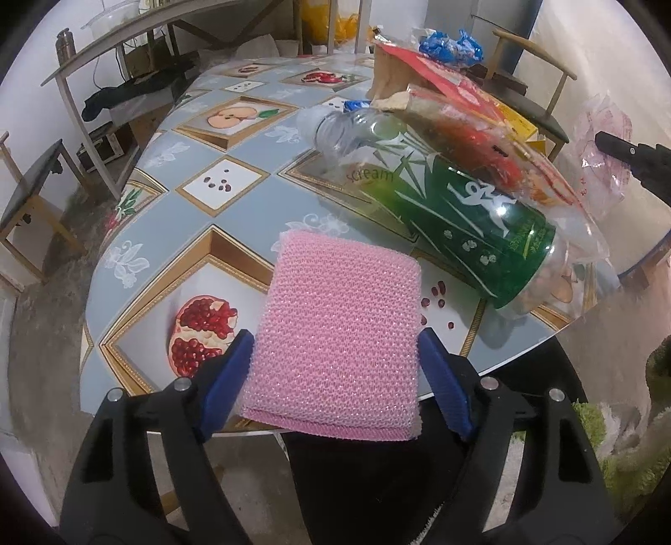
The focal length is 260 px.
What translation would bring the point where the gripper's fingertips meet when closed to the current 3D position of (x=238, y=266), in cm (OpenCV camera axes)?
(-6.7, -3.5, 3.6)

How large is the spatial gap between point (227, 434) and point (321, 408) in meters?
0.07

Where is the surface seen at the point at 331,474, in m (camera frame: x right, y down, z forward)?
(-0.003, 0.112, 0.106)

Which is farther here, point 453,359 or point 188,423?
point 453,359

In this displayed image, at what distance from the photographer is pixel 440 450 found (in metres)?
0.11

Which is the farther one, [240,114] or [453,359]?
[240,114]

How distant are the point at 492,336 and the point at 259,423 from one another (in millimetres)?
157

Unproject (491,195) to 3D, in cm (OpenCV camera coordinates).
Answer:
(9.1, -4.2, 12.8)

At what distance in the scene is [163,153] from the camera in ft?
0.78

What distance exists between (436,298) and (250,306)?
12.0 cm

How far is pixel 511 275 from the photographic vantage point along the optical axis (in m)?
0.12

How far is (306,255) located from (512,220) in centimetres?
11.8

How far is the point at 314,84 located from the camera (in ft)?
1.17

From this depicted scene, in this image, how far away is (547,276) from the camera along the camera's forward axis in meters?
0.11

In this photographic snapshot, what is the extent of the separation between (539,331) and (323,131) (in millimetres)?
231

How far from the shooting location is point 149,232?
175 mm

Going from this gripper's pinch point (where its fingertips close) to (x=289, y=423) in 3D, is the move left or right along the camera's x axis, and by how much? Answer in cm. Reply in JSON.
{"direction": "left", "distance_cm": 2.0}

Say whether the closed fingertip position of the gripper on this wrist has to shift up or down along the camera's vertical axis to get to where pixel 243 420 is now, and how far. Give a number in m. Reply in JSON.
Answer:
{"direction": "down", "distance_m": 0.050}

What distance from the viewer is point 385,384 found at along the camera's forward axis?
10.2 cm

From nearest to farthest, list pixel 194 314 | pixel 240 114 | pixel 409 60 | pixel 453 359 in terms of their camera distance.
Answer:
pixel 453 359, pixel 194 314, pixel 409 60, pixel 240 114

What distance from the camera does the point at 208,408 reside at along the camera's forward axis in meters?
0.06

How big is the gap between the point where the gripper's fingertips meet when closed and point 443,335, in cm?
7.0

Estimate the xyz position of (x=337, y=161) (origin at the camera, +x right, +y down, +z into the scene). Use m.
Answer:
(0.000, -0.076, 0.174)

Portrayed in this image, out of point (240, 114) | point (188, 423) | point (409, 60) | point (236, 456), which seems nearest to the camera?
point (188, 423)

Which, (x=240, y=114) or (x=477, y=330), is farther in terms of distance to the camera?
(x=240, y=114)

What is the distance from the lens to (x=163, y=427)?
0.158 feet

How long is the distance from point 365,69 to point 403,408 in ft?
1.95
